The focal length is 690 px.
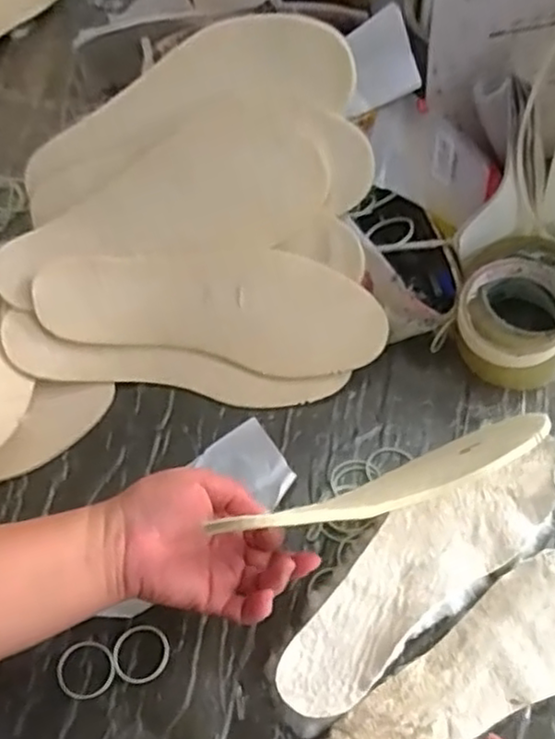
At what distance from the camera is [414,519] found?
0.512 m

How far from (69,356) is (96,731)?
0.296m

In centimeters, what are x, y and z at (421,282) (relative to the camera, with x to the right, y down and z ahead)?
(12.2, -6.4, 60.0)

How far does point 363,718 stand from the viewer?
1.402ft

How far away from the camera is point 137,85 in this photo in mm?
612

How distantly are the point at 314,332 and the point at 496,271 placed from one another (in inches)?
5.95

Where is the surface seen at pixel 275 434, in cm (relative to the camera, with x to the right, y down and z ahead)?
(0.0, 5.9, 58.2)

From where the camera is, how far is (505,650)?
0.443m

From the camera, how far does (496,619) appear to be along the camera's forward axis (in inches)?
18.08

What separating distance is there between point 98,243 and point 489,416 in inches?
13.47

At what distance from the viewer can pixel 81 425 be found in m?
0.595

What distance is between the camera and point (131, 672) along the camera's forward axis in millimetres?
484

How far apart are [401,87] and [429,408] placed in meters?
0.250

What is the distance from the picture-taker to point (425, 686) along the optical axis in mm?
436

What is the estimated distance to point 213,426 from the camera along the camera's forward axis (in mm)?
594

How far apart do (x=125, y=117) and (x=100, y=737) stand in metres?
0.467

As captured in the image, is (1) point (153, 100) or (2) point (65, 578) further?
(1) point (153, 100)

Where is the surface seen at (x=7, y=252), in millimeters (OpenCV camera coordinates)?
(-209, -79, 622)

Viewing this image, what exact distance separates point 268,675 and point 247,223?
35.9cm

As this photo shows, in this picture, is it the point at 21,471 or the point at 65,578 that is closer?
the point at 65,578
